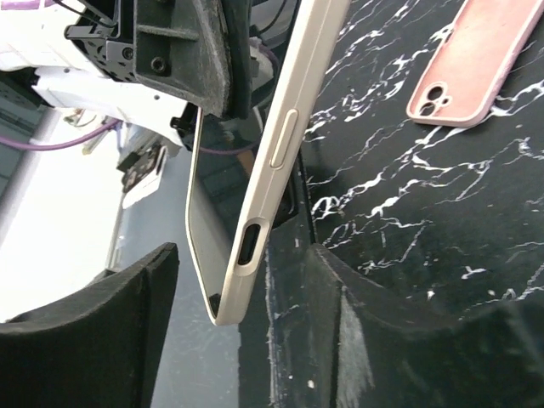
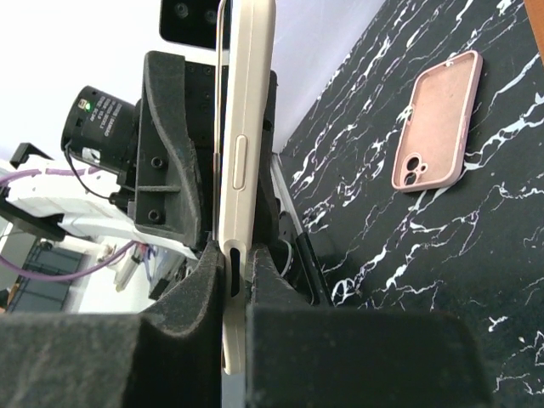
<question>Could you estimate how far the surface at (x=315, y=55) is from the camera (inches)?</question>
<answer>About 26.1 inches from the camera.</answer>
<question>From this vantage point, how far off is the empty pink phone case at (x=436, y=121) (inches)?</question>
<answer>15.4 inches.</answer>
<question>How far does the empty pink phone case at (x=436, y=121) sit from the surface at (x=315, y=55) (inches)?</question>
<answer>About 13.3 inches apart.</answer>
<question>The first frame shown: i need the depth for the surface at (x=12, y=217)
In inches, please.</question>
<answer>About 79.9 inches.</answer>
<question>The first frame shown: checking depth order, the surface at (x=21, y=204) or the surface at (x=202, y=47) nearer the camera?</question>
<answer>The closer one is the surface at (x=202, y=47).</answer>
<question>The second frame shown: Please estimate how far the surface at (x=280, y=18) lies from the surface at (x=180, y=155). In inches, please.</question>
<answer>About 21.4 inches.</answer>
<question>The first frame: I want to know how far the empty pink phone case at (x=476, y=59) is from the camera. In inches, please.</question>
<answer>About 13.7 inches from the camera.</answer>
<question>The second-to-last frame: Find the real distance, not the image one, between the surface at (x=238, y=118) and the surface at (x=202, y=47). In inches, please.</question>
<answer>Just about 1.3 inches.</answer>
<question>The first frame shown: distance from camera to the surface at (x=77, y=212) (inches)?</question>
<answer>Roughly 47.9 inches from the viewpoint.</answer>
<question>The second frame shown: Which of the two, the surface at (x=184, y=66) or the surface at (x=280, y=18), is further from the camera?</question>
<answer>It's the surface at (x=280, y=18).</answer>
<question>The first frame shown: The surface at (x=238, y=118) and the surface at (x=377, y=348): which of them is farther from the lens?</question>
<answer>That would be the surface at (x=238, y=118).</answer>
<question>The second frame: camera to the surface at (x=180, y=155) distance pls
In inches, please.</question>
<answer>6.6 inches or so.</answer>
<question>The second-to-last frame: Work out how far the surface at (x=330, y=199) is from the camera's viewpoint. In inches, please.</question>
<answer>Close to 16.3 inches.</answer>
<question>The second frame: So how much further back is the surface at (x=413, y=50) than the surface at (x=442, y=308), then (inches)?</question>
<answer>The surface at (x=413, y=50) is farther by 7.0 inches.</answer>
